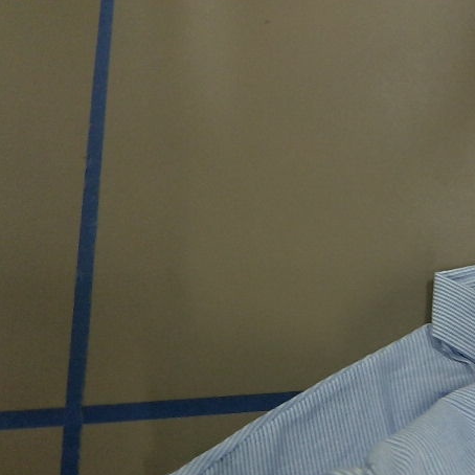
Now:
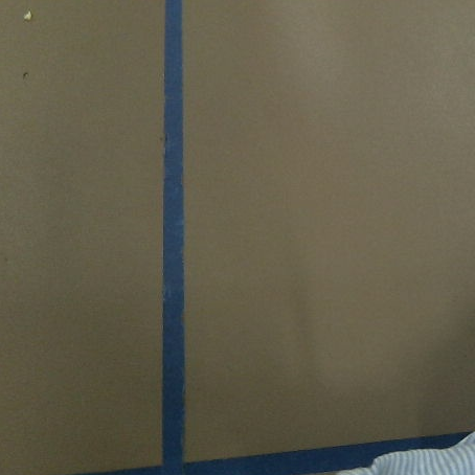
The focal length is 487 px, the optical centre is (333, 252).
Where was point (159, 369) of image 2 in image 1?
[68, 336]
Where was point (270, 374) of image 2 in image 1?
[155, 343]
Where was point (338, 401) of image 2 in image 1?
[206, 365]
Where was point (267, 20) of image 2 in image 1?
[180, 68]
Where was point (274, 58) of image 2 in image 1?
[183, 99]
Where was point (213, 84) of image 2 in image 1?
[132, 116]
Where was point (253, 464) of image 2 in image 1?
[136, 408]
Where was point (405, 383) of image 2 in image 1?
[258, 354]
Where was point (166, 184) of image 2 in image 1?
[86, 193]
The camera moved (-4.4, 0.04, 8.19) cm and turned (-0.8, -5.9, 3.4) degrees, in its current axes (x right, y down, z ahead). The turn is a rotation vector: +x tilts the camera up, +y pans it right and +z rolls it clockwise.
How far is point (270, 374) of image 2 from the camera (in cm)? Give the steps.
In image 1: (155, 343)
Lens distortion: small
Corrected for the turn = (155, 343) rotated by (0.8, 5.9, -3.4) degrees = (216, 342)
Shift in x = 216 − 270 = -54 px
Pixels from centre = 216 − 333 = -117 px
Depth = (focal length × move right − pixels from centre × move ahead) ÷ shift = (487 × (-4.4) − (-117) × 8.19) ÷ (-54) = (-2142.8 − (-958.23)) ÷ (-54) = -1184.57 ÷ (-54) = 21.9 cm
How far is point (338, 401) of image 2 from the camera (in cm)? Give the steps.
In image 1: (206, 365)
Lens distortion: small
Corrected for the turn = (206, 365) rotated by (0.8, 5.9, -3.4) degrees = (265, 361)
Shift in x = 265 − 338 = -73 px
Pixels from centre = 265 − 333 = -68 px
Depth = (focal length × move right − pixels from centre × move ahead) ÷ shift = (487 × (-4.4) − (-68) × 8.19) ÷ (-73) = (-2142.8 − (-556.92)) ÷ (-73) = -1585.88 ÷ (-73) = 21.7 cm
